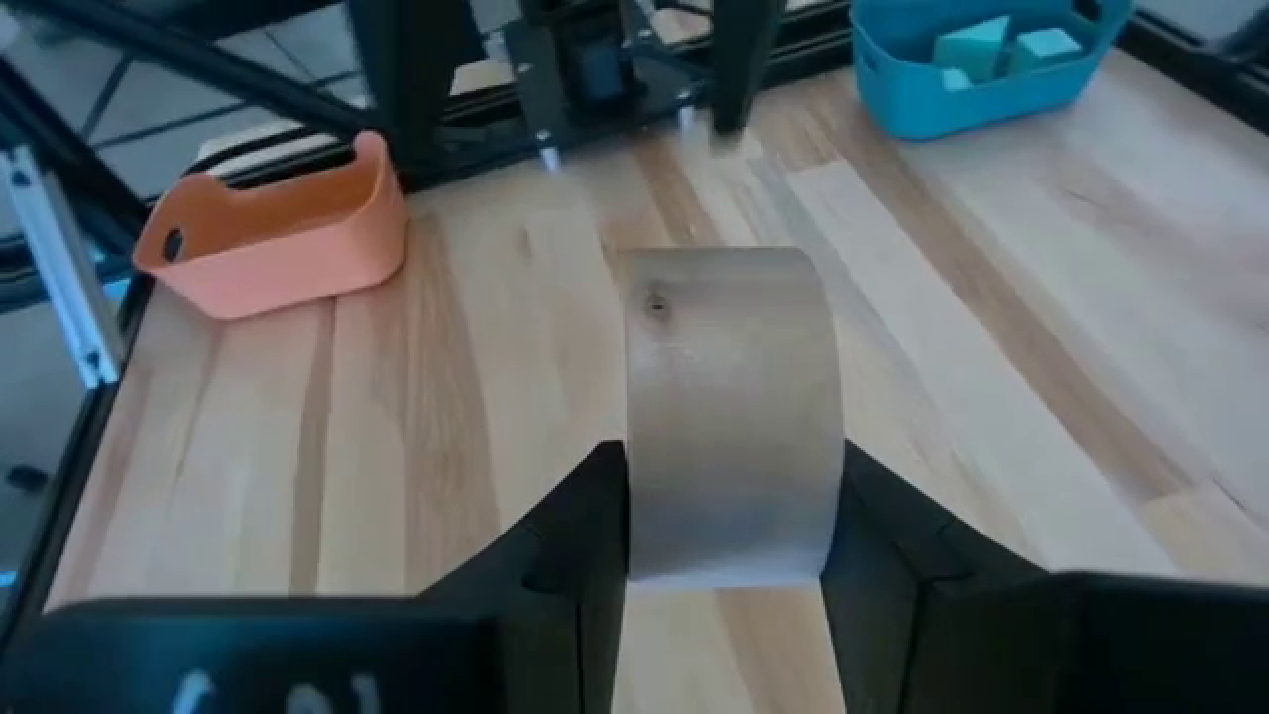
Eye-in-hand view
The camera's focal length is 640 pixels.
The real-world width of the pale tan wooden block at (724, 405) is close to 1.2in.
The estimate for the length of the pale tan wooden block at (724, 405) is 2.1in.
